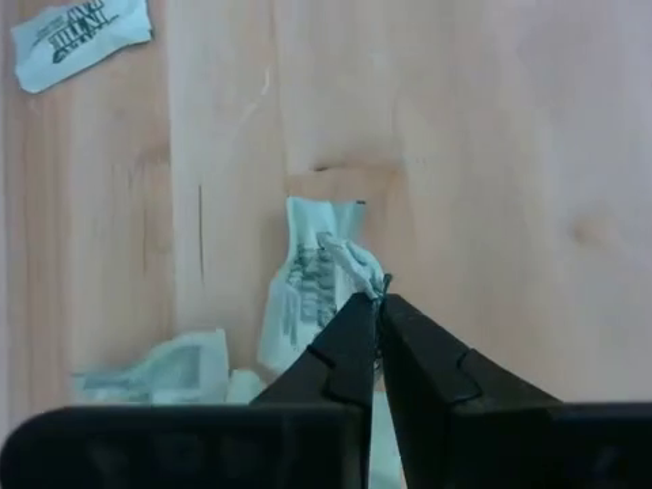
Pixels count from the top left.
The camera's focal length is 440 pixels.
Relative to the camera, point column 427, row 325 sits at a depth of 8.6 cm.
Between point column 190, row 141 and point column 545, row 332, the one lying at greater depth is point column 190, row 141.
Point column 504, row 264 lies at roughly 14.4 cm from the camera.
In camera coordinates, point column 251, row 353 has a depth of 15.5 cm.
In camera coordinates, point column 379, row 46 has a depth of 16.4 cm.
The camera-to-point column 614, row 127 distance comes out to 14.4 cm.
